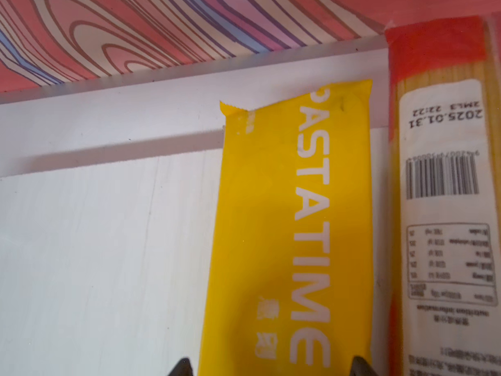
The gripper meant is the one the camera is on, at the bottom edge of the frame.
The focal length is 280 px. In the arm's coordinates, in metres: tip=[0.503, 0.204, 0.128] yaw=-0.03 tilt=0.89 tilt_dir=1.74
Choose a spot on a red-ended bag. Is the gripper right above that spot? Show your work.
Red-ended bag: at (442, 225)
Where the gripper would land: (273, 367)
Error right in the image ≈ 0.073 m
Error up in the image ≈ 0.050 m
Image right, in the arm's axes = (cos(yaw), sin(yaw)) = (cos(-0.03), sin(-0.03)) = (1.000, -0.030)
Image up, in the arm's axes = (-sin(yaw), cos(yaw)) = (0.030, 1.000)
Move = error right * image right + error up * image up = 0.073 * (1.000, -0.030) + 0.050 * (0.030, 1.000) = (0.074, 0.048) m
Target = tip + move = (0.503, 0.204) + (0.074, 0.048) = (0.577, 0.252) m
Distance to move = sqrt(0.074^2 + 0.048^2) = 0.088 m
Lined up (within 0.02 m)? 0.088 >= 0.02, so no
